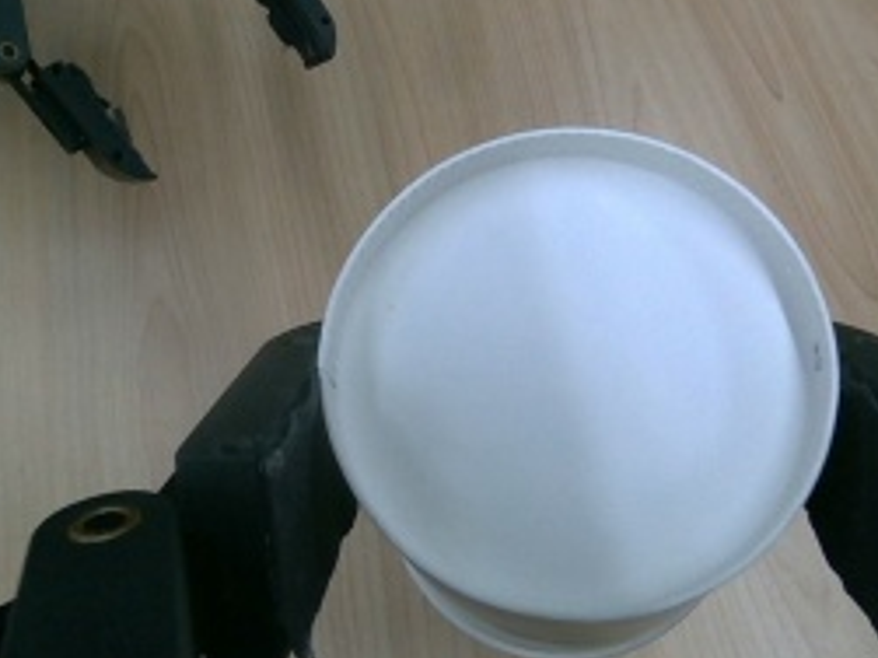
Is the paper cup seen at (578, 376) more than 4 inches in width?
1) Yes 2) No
2) No

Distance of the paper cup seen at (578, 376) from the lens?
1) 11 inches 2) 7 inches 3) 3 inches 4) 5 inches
3) 3 inches

